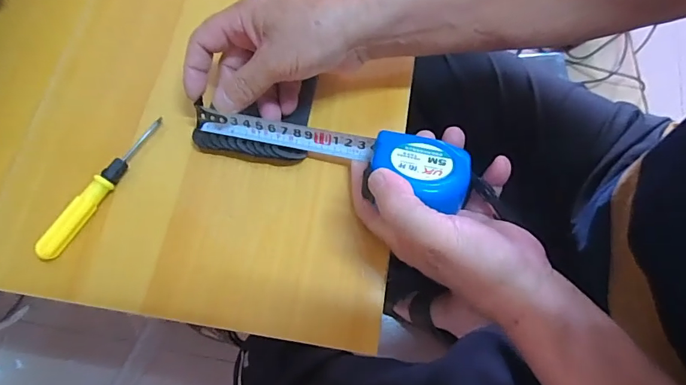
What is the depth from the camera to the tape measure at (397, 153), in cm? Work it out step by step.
Edge pixels: (199, 102), (468, 194)
Real size parallel to the image plane ≈ 20.8 cm
Size in the image = √((468 - 199)² + (194 - 102)²) = 284 px
Focal length ≈ 440 px
Distance = focal length × real size / size in the image = 440 × 20.8 / 284 = 32.2 cm
